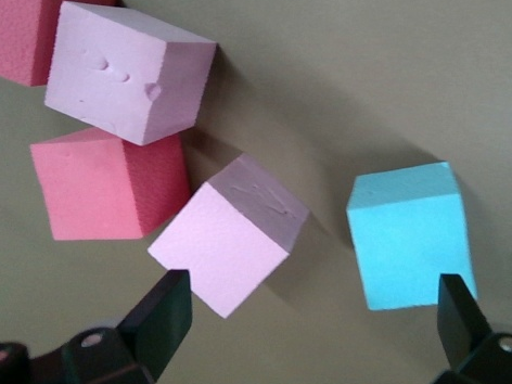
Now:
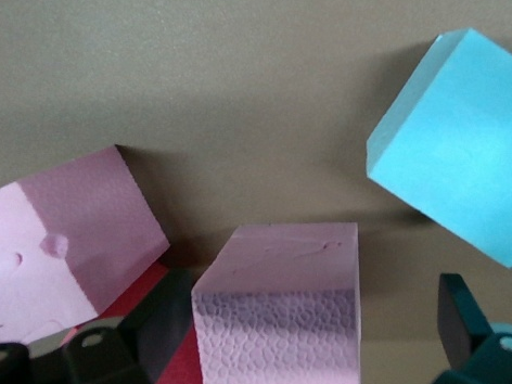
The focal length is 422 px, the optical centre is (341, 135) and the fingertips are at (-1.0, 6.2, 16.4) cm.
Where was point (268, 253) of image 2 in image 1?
[254, 190]
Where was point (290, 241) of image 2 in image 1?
[268, 191]
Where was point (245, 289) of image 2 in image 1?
[233, 203]
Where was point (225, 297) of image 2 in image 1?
[220, 198]
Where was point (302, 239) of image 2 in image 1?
[275, 195]
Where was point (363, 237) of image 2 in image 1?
[308, 223]
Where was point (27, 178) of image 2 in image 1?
[171, 44]
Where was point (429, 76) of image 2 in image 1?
[422, 192]
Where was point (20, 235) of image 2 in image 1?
[140, 69]
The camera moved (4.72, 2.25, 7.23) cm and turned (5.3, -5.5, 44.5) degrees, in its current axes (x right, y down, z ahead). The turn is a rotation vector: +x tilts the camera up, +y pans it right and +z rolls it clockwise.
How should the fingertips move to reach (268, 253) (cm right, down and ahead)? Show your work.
Same point in image 1: (254, 190)
Lens distortion: small
With the camera's turn undone = (254, 190) rotated by (-5.3, 5.5, -44.5) degrees = (369, 257)
Disparity in x = 369 − 268 = 101 px
Pixels from centre = 369 − 341 = 28 px
Depth = (focal length × move right − pixels from centre × move ahead) ÷ disparity = (422 × 4.72 − 28 × 7.23) ÷ 101 = (1991.84 − 202.44) ÷ 101 = 1789.4 ÷ 101 = 17.7 cm
Right of the camera = (x − centre x) × depth ÷ focal length = (268 − 341) × 17.7 ÷ 422 = -3.1 cm
Down from the camera = (y − centre y) × depth ÷ focal length = (253 − 135) × 17.7 ÷ 422 = 4.9 cm
Offset = (right, down, depth) − fingertips = (-3.1, 4.9, 17.7) − (-1.0, 6.2, 16.4) = (-2.1, -1.3, 1.3) cm
Would the fingertips close on that exact spot? maybe
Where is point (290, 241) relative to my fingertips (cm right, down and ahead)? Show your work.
Same point in image 1: (268, 191)
Lens distortion: small
With the camera's turn undone = (268, 191) rotated by (-5.3, 5.5, -44.5) degrees = (380, 248)
Disparity in x = 380 − 290 = 90 px
Pixels from centre = 380 − 341 = 39 px
Depth = (focal length × move right − pixels from centre × move ahead) ÷ disparity = (422 × 4.72 − 39 × 7.23) ÷ 90 = (1991.84 − 281.97) ÷ 90 = 1709.87 ÷ 90 = 19.0 cm
Right of the camera = (x − centre x) × depth ÷ focal length = (290 − 341) × 19.0 ÷ 422 = -2.3 cm
Down from the camera = (y − centre y) × depth ÷ focal length = (241 − 135) × 19.0 ÷ 422 = 4.8 cm
Offset = (right, down, depth) − fingertips = (-2.3, 4.8, 19.0) − (-1.0, 6.2, 16.4) = (-1.3, -1.4, 2.6) cm
Would the fingertips close on that exact spot? no
